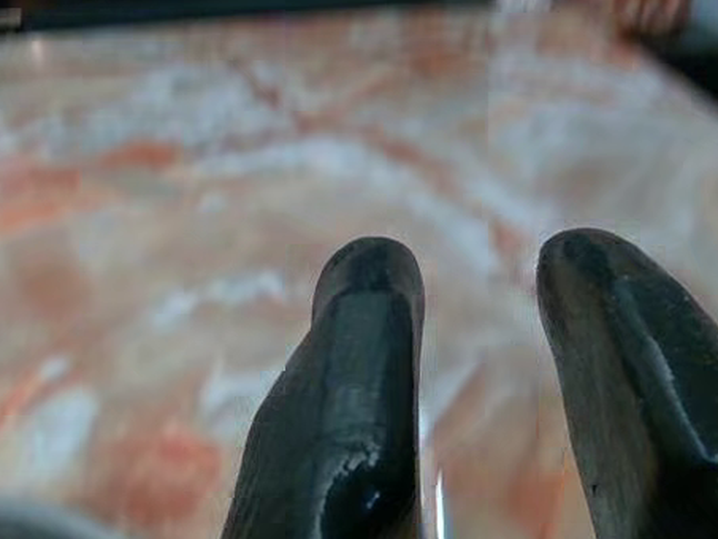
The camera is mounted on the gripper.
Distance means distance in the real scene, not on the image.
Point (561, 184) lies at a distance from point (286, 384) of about 327 mm.
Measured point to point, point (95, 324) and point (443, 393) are 158 mm apart.
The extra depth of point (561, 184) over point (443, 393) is 127 mm.
